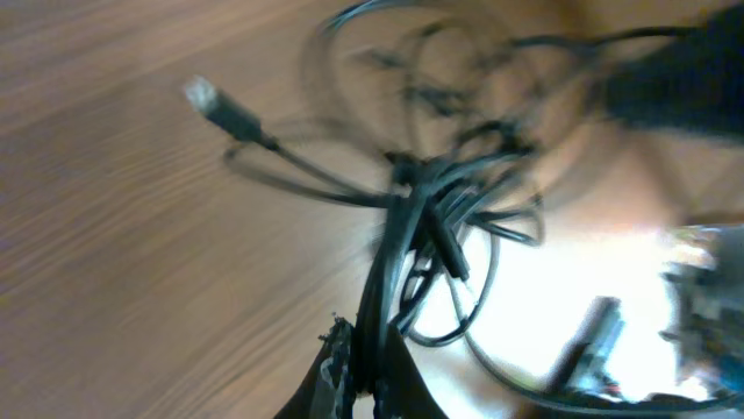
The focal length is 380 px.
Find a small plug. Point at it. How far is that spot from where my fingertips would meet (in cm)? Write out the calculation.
Where the fingertips would meet: at (369, 343), depth: about 9.5 cm
Small plug: at (213, 104), depth: about 35.5 cm
Ahead = object depth - fingertip depth = 35.5 - 9.5 = 26.0 cm
Right of the fingertips: about -15.0 cm
Down from the fingertips: about -13.4 cm
Straight-line distance = sqrt(ahead^2 + right^2 + down^2) = sqrt(26.0^2 + (-15.0)^2 + (-13.4)^2) = 32.9 cm
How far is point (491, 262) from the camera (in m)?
0.495
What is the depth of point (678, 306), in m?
0.698
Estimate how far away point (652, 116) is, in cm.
16.1
